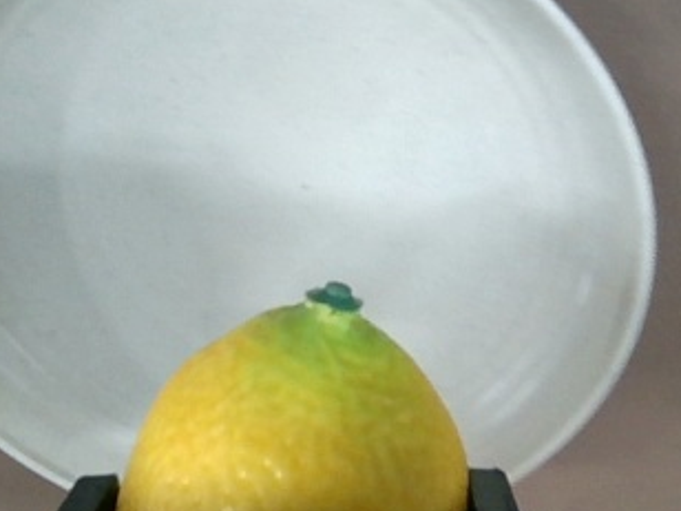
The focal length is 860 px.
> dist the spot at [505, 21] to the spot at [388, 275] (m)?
0.074 metres
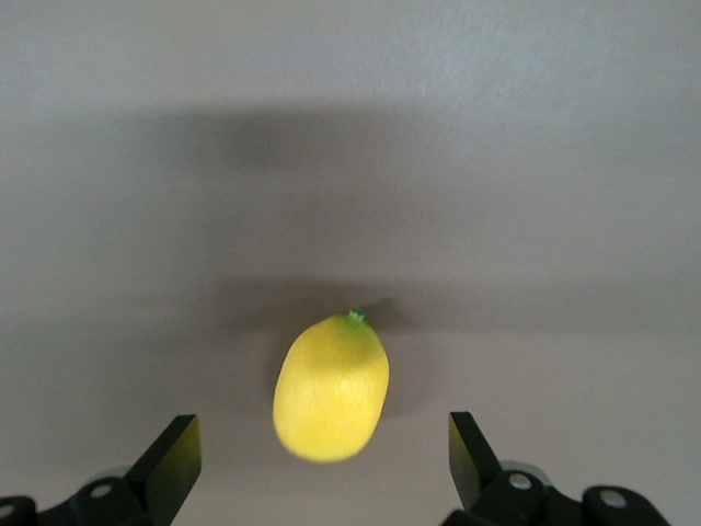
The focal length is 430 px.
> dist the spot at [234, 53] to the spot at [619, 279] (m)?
0.247 metres
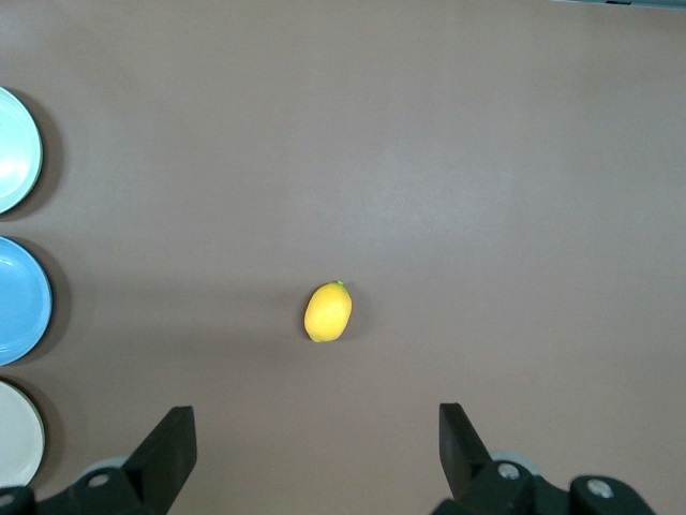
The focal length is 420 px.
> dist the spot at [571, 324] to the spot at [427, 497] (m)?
0.351 metres
